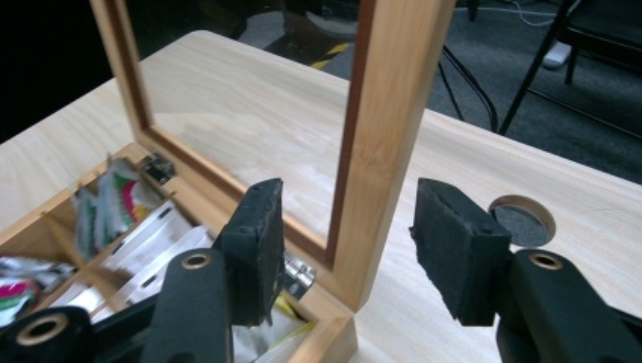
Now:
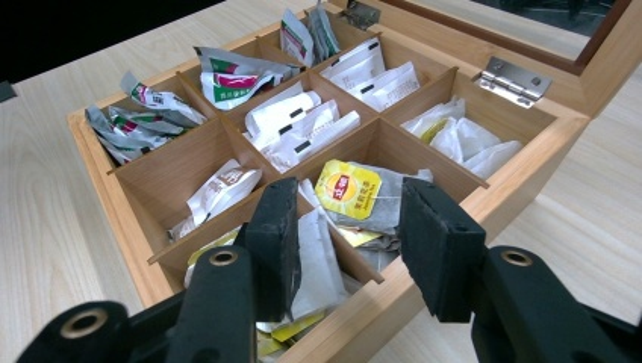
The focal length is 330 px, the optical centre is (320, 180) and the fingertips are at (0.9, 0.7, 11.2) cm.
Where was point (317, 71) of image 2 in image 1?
[94, 266]
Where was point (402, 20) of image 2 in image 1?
[191, 177]
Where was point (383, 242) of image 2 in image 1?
out of view
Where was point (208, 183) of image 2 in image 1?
out of view
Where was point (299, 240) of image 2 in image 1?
out of view
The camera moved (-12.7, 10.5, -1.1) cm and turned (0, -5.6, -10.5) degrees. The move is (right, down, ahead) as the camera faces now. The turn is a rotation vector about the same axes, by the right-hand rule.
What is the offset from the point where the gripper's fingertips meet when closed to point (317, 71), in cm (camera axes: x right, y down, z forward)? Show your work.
Same point in image 1: (94, 266)
Lens distortion: small
With the camera's turn undone = (94, 266) rotated by (0, 5.6, 10.5) degrees = (128, 224)
Parallax in x = 128 − 317 = -189 px
Pixels from centre = 128 − 320 = -192 px
Depth = (focal length × move right − pixels from centre × move ahead) ÷ parallax = (330 × (-12.7) − (-192) × (-1.1)) ÷ (-189) = (-4191 − 211.2) ÷ (-189) = -4402.2 ÷ (-189) = 23.3 cm
Right of the camera = (x − centre x) × depth ÷ focal length = (317 − 320) × 23.3 ÷ 330 = -0.2 cm
Down from the camera = (y − centre y) × depth ÷ focal length = (71 − 180) × 23.3 ÷ 330 = -7.7 cm
From the fingertips = (right, down, depth) − fingertips = (-0.2, -7.7, 23.3) − (0.9, 0.7, 11.2) = (-1.1, -8.4, 12.1) cm
Between the fingers? no
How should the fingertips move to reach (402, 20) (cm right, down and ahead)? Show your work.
Same point in image 1: (191, 177)
Lens distortion: small
With the camera's turn undone = (191, 177) rotated by (0, 5.6, 10.5) degrees = (229, 157)
Parallax in x = 229 − 402 = -173 px
Pixels from centre = 229 − 320 = -91 px
Depth = (focal length × move right − pixels from centre × move ahead) ÷ parallax = (330 × (-12.7) − (-91) × (-1.1)) ÷ (-173) = (-4191 − 100.1) ÷ (-173) = -4291.1 ÷ (-173) = 24.8 cm
Right of the camera ≈ 6.2 cm
Down from the camera ≈ -12.2 cm
From the fingertips = (right, down, depth) − fingertips = (6.2, -12.2, 24.8) − (0.9, 0.7, 11.2) = (5.3, -12.9, 13.6) cm
Between the fingers? no
